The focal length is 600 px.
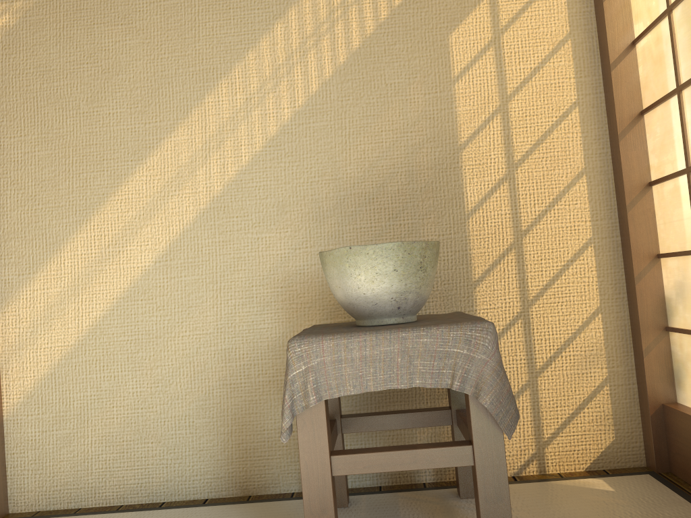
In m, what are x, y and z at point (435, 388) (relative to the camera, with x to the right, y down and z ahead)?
(0.32, 0.47, 2.15)

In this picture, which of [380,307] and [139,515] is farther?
[139,515]

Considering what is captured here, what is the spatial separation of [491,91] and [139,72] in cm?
132

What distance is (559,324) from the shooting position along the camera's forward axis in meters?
2.13

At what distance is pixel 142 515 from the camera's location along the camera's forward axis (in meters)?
2.03

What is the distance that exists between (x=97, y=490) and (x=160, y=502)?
0.79 feet

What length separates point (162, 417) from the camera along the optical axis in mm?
2196

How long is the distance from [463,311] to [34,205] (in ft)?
5.42

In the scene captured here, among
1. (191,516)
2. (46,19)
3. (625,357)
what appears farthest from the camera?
(46,19)

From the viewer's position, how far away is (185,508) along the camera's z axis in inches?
81.3

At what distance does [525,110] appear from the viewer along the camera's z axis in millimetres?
2177

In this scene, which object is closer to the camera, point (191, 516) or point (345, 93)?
point (191, 516)

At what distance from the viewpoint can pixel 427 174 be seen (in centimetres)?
219

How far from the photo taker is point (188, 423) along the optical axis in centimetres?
219

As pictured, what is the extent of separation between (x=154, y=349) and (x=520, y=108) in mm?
1608

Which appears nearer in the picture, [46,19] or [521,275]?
[521,275]

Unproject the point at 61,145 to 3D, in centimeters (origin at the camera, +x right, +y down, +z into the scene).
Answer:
(-107, -43, 226)

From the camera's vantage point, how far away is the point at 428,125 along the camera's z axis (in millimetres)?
2194

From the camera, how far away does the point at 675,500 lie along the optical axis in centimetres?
176

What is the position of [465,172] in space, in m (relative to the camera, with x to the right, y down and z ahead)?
(0.44, -0.32, 2.18)

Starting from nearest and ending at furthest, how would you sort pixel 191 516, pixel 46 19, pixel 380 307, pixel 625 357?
pixel 380 307, pixel 191 516, pixel 625 357, pixel 46 19

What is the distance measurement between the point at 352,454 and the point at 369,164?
3.56 ft

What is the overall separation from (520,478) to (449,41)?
5.21ft
